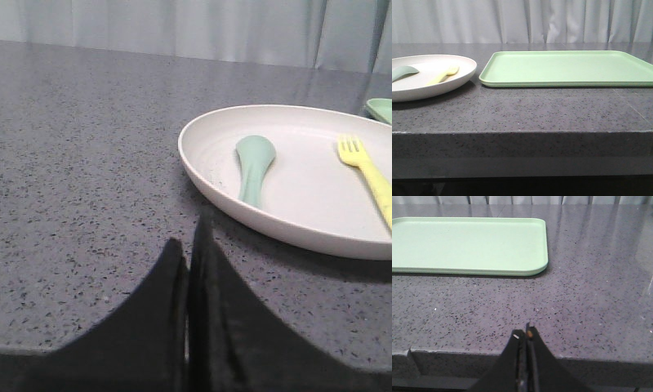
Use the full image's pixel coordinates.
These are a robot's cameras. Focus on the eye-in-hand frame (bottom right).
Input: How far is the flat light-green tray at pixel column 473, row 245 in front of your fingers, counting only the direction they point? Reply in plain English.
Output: The axial distance from the jaws to the flat light-green tray at pixel column 473, row 245 is 28.2 cm.
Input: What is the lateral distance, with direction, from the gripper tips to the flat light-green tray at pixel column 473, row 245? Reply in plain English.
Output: Taken left-right from the claw, the flat light-green tray at pixel column 473, row 245 is located 9.4 cm left.
